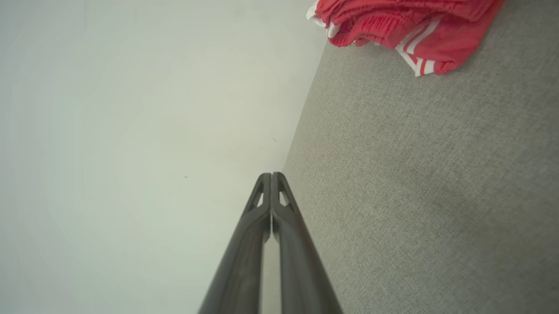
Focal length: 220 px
Between the surface at [513, 126] and the surface at [374, 162], the one that lies farther from the camera is the surface at [374, 162].
Of the surface at [484, 238] and the surface at [401, 128], the one sitting further away is the surface at [401, 128].
Measured from the camera, the closer of the surface at [468, 181] and the surface at [385, 152] is the surface at [468, 181].
